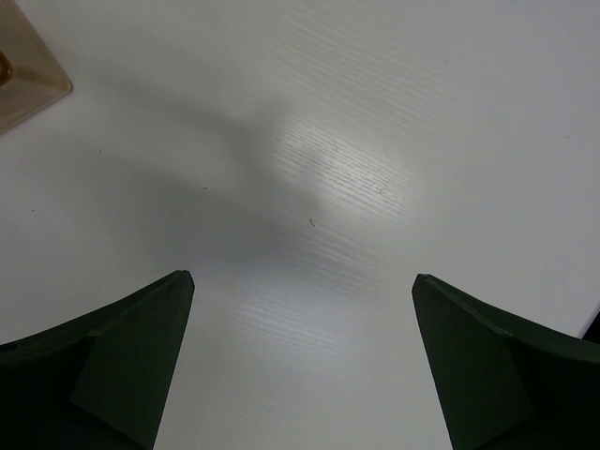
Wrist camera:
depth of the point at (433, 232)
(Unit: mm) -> 266
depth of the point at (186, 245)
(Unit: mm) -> 246
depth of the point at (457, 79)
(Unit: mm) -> 242
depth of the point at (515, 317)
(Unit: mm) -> 98
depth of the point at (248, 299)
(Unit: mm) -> 261
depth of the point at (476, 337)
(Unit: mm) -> 95
